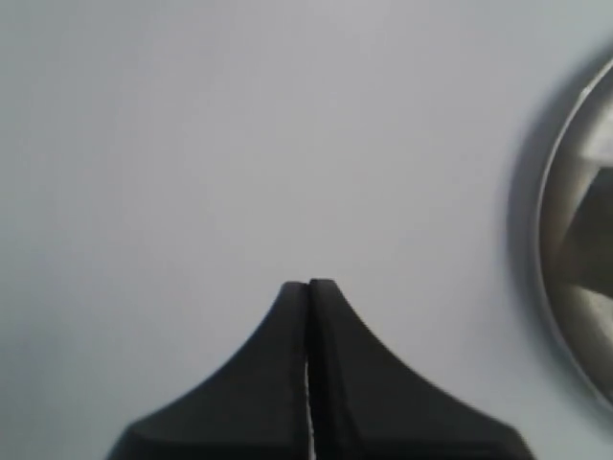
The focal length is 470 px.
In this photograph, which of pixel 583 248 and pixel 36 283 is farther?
pixel 36 283

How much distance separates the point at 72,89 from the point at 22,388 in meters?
0.205

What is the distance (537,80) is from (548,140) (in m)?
0.033

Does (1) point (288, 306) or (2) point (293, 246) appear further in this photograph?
(2) point (293, 246)

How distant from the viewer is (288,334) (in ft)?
0.286

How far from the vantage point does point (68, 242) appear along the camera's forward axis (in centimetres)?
31.4

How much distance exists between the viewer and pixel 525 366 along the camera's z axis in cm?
27.1

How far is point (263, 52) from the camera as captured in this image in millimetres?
287

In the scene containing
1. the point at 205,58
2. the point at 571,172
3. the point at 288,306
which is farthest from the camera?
the point at 205,58

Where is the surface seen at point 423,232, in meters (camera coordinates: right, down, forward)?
(0.070, 0.014, 0.276)

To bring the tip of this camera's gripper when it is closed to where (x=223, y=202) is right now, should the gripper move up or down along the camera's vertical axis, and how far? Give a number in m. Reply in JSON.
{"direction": "up", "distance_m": 0.035}

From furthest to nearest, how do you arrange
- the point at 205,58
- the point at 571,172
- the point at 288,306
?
1. the point at 205,58
2. the point at 571,172
3. the point at 288,306

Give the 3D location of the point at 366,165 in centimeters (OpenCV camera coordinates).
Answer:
(3.7, -2.6, 28.0)

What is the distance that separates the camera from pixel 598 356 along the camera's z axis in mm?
261

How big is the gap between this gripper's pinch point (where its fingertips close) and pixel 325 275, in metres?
0.168

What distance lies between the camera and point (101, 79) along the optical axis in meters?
0.304

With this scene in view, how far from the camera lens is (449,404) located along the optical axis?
0.064 m

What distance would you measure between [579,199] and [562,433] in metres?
0.133

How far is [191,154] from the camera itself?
297mm

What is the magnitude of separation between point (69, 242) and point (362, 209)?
19.4 centimetres

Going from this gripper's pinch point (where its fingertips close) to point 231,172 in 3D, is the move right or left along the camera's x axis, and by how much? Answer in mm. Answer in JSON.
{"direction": "left", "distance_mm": 47}

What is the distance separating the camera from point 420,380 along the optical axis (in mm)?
72

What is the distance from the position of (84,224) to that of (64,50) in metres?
0.113

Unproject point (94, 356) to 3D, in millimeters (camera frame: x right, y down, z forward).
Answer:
(-139, 97, 315)

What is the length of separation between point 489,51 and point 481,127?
0.140ft

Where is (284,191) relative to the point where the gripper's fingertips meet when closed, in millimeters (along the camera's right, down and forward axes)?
(-14, -42, 169)
